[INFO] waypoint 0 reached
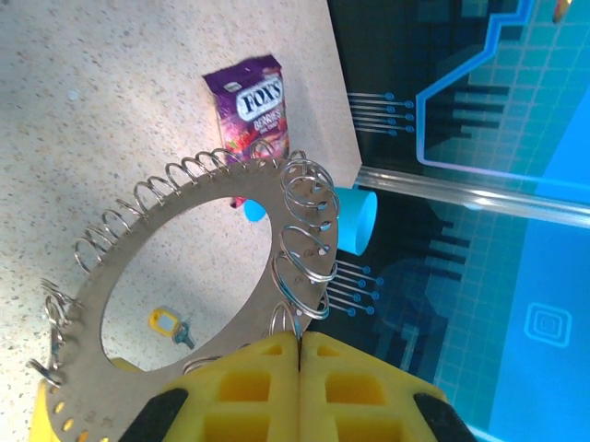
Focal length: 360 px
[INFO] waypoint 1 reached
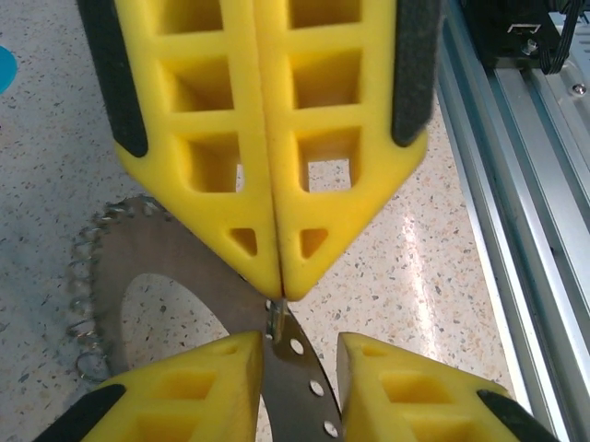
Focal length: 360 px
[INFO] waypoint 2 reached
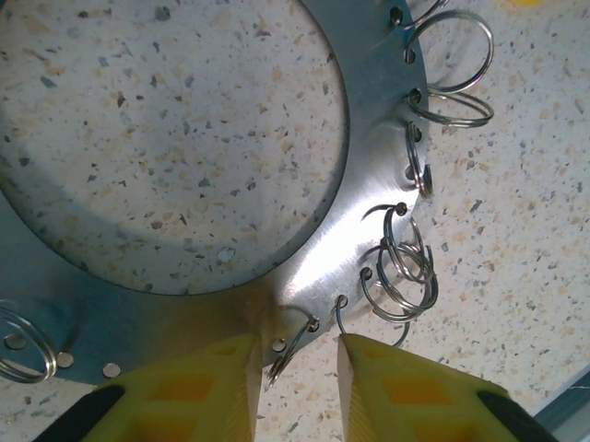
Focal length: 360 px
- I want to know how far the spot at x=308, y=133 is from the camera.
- 10 centimeters
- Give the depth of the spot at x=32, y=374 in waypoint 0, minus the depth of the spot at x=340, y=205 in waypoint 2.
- 18 centimeters
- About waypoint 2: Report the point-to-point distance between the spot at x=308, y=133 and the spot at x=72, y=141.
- 6 centimeters
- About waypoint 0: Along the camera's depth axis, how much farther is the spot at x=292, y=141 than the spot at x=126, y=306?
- 23 centimeters
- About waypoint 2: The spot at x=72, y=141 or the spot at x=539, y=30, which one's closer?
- the spot at x=72, y=141
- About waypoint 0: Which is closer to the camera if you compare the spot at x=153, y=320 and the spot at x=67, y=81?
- the spot at x=67, y=81
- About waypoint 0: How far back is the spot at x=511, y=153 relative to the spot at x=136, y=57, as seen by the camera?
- 43 centimeters
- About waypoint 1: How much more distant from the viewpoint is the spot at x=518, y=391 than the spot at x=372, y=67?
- 14 centimeters
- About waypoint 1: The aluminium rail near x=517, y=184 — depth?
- 24 centimeters
